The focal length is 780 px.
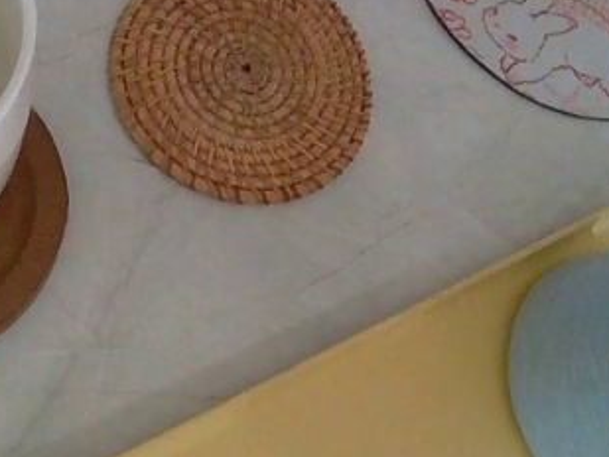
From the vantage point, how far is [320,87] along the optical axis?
1.020ft

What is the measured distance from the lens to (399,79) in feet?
1.09

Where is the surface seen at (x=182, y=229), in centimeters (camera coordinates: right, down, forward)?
(-4.5, 0.0, 28.1)

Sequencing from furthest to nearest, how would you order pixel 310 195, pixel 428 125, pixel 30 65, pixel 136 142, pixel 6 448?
1. pixel 428 125
2. pixel 310 195
3. pixel 136 142
4. pixel 6 448
5. pixel 30 65

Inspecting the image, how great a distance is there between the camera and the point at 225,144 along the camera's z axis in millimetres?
291

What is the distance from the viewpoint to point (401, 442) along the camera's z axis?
0.28 m

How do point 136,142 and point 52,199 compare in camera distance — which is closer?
point 52,199

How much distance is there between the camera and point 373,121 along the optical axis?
12.65 inches

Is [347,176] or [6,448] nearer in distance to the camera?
[6,448]

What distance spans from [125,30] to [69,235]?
84 mm

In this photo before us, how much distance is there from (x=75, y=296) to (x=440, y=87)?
0.18m

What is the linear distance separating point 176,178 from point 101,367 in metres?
0.07

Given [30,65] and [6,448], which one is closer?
[30,65]

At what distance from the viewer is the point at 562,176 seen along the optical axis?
345mm

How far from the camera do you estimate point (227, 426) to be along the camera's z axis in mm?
264

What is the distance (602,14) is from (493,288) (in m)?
0.16

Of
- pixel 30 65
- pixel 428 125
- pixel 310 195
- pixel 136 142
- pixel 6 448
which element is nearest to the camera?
pixel 30 65

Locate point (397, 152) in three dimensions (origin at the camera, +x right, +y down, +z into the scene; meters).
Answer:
(0.037, -0.031, 0.320)

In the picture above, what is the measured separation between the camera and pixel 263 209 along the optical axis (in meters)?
0.29

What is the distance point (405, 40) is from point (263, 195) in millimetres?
102

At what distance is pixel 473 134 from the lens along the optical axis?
1.101ft

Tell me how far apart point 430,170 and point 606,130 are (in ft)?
0.30

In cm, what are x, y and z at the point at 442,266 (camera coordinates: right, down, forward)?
(5.3, 1.5, 31.3)
